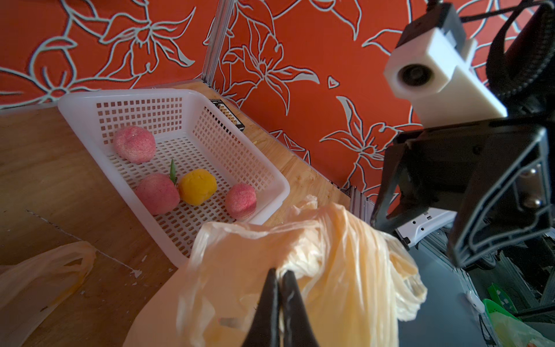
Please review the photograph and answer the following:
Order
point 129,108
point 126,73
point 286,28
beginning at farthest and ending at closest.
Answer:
point 286,28, point 126,73, point 129,108

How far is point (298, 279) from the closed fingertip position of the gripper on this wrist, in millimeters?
13

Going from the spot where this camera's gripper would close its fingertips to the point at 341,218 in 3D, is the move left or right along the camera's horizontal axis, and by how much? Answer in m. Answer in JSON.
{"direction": "right", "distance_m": 0.037}

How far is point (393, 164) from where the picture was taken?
0.589 feet

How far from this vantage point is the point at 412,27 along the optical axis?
144 millimetres

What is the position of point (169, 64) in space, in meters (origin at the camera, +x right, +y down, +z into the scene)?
(-0.356, -0.311, 0.624)

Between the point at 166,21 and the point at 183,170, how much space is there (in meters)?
0.406

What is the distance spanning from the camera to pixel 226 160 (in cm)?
48.6

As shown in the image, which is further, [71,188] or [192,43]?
[192,43]

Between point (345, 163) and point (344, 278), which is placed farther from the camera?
point (345, 163)

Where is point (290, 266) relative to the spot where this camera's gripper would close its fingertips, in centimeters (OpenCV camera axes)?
(0.5, -0.5, 0.0)

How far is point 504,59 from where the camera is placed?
0.127 metres

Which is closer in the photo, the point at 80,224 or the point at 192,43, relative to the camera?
the point at 80,224

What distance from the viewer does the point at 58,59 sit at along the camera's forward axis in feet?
1.275

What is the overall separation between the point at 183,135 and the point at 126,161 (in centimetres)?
14.7

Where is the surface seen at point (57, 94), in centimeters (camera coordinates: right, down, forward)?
(-48.3, -14.8, 42.0)

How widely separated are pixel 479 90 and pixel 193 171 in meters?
0.397

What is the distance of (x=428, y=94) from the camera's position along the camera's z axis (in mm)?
142

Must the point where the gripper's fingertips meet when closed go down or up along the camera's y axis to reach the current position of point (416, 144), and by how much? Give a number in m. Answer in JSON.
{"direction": "up", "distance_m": 0.071}

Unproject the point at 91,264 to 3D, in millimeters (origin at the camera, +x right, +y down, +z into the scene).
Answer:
(-247, 118, 254)

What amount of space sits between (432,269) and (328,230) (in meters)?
0.809

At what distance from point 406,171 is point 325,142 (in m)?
0.592

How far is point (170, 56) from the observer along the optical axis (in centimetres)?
61.2

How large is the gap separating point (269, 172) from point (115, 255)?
0.958ft

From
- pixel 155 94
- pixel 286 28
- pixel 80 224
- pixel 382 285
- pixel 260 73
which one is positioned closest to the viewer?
pixel 382 285

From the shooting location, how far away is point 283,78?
2.358 ft

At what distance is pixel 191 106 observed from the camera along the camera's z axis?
49.2cm
